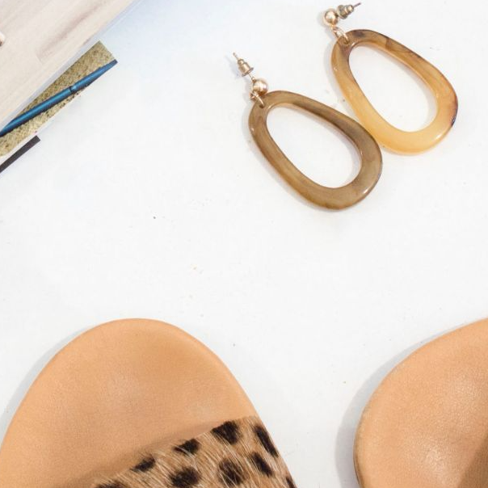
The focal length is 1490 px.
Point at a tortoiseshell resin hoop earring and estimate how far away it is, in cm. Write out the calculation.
Pixel: (292, 170)
Edge pixels: (234, 57), (368, 193)
Span in pixels = √((368 - 234)² + (193 - 57)²) = 191 px
True span ≈ 6.3 cm
Depth = focal length · true span / span in pixels = 1490 · 6.3 / 191 = 49.1 cm
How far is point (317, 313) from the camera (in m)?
0.486
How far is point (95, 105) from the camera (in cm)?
50.5
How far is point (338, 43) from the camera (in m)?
0.506
